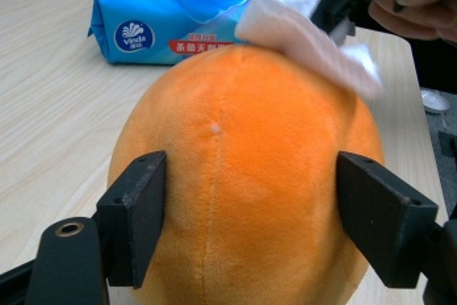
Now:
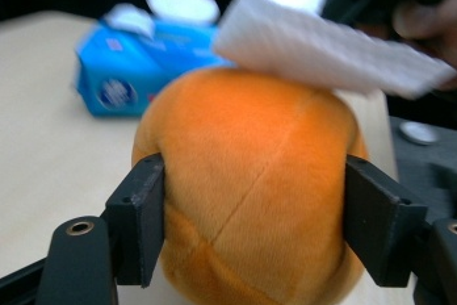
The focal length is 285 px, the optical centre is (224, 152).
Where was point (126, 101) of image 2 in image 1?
[144, 45]
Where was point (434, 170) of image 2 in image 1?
[442, 138]
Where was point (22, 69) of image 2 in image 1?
[29, 15]
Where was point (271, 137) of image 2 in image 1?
moved
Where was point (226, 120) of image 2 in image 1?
moved
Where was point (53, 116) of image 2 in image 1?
[66, 62]
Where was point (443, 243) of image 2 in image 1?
on the gripper
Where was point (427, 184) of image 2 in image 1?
[435, 152]
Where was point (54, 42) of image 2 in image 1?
out of view
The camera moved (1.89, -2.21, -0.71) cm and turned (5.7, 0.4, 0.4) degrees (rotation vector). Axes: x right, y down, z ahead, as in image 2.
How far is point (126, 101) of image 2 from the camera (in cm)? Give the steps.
Same point in image 1: (144, 45)
Lens distortion: small
Without the rotation = (144, 45) rotated by (-5.7, -0.4, -0.4) degrees = (144, 77)
Disparity in y = 77 - 101 = -24 px
Pixels from centre = 77 - 152 = -75 px
Depth = (focal length * move down - pixels from centre * move ahead) / disparity = (285 * (-2.21) - (-75) * (-0.71)) / (-24) = (-629.85 - 53.25) / (-24) = -683.1 / (-24) = 28.5 cm
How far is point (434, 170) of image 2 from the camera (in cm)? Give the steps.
Same point in image 1: (442, 138)
Lens distortion: small
Without the rotation = (442, 138) rotated by (-5.7, -0.4, -0.4) degrees = (439, 165)
Disparity in x = 439 - 434 = 5 px, too small to triangulate
Estimated depth ≈ 122.4 cm
